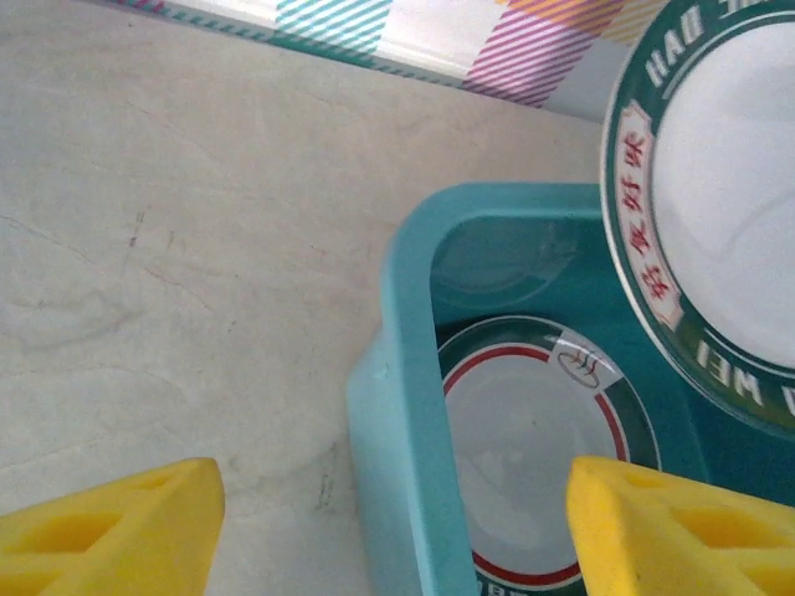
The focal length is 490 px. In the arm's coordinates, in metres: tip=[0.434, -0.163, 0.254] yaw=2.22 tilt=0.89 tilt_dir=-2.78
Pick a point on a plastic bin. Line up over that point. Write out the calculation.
Plastic bin: pixel (485, 248)
Going straight down, the gripper lands at: (267, 493)
Gap right in the picture ≈ 0.071 m
Gap up in the picture ≈ 0.102 m
Picture right, in the arm's axes = (cos(yaw), sin(yaw)) = (cos(2.22), sin(2.22)) = (-0.605, 0.797)
Picture up, in the arm's axes = (-sin(yaw), cos(yaw)) = (-0.797, -0.605)
Move = gap right × picture right + gap up × picture up = 0.071 × (-0.605, 0.797) + 0.102 × (-0.797, -0.605) = (-0.124, -0.005) m
New position = tip + move = (0.434, -0.163) + (-0.124, -0.005) = (0.310, -0.168) m
Length of the move = √((-0.124)² + (-0.005)²) = 0.124 m
Lined up to begin with (within 0.02 m)? 0.124 ≥ 0.02, so no
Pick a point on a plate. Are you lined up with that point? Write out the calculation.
Plate: pixel (537, 397)
Going straight down, the gripper lands at: (267, 493)
Gap right in the picture ≈ 0.166 m
Gap up in the picture ≈ 0.058 m
Picture right, in the arm's axes = (cos(yaw), sin(yaw)) = (cos(2.22), sin(2.22)) = (-0.605, 0.797)
Picture up, in the arm's axes = (-sin(yaw), cos(yaw)) = (-0.797, -0.605)
Move = gap right × picture right + gap up × picture up = 0.166 × (-0.605, 0.797) + 0.058 × (-0.797, -0.605) = (-0.147, 0.097) m
New position = tip + move = (0.434, -0.163) + (-0.147, 0.097) = (0.287, -0.066) m
Length of the move = √((-0.147)² + 0.097²) = 0.176 m
Lined up (within 0.02 m)? 0.176 ≥ 0.02, so no
